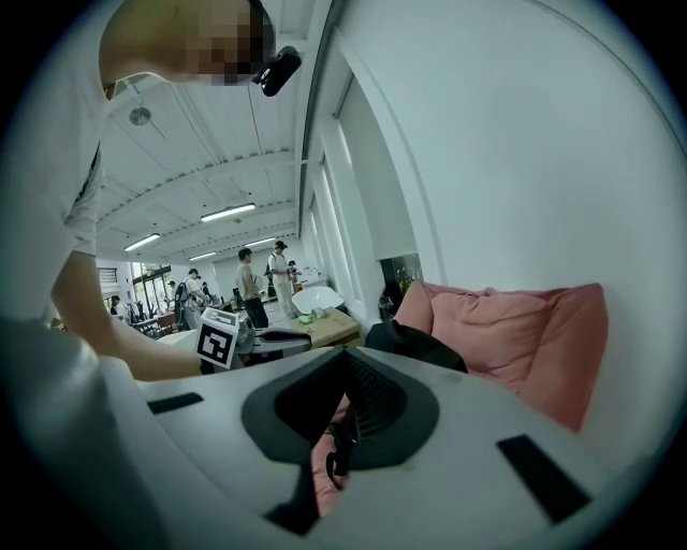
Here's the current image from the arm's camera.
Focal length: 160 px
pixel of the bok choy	Not in frame
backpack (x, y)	(413, 342)
